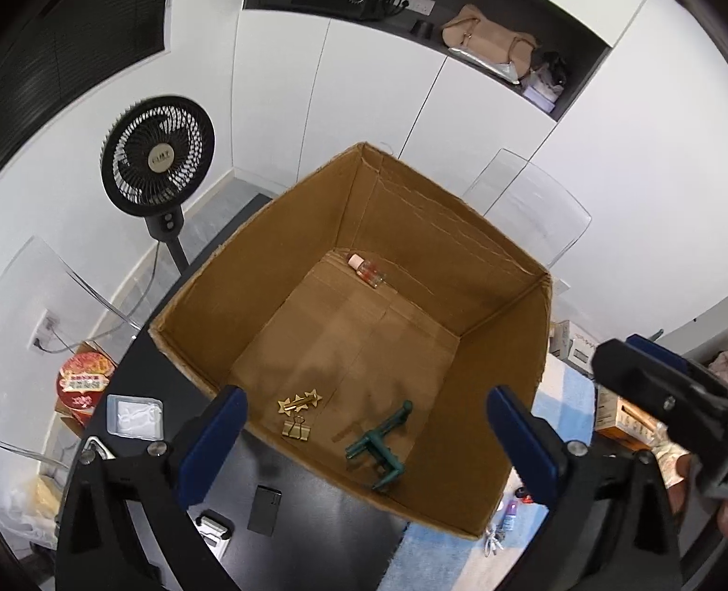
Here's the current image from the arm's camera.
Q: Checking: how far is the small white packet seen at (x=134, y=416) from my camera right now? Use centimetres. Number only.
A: 27.0
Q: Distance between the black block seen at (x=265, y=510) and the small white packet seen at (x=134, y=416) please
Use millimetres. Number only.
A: 212
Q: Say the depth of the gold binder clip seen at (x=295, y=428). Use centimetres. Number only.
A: 31.5
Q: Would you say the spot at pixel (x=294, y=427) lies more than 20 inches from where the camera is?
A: No
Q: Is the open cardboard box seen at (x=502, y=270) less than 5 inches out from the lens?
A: No
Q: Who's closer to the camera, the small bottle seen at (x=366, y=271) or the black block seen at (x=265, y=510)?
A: black block
